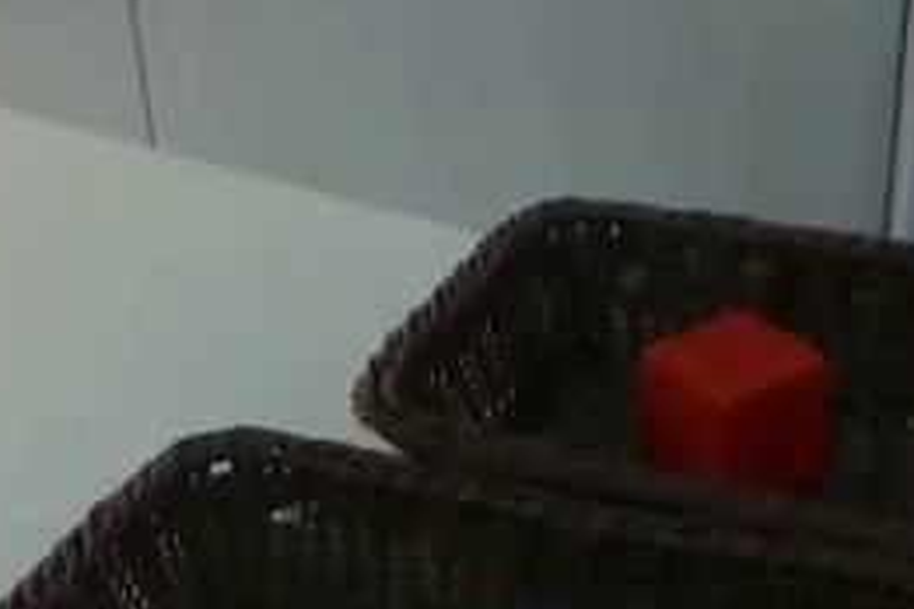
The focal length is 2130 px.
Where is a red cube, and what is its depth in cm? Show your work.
Location: (733, 393)
Edge pixels: (639, 402), (831, 402)
Size in pixels = 831 - 639 = 192 px
Physical size ≈ 6.6 cm
Distance = focal length · physical size / size in pixels = 2130 · 6.6 / 192 = 73.2 cm
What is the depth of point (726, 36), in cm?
85.7
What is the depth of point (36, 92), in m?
1.11
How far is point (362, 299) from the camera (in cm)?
94.4
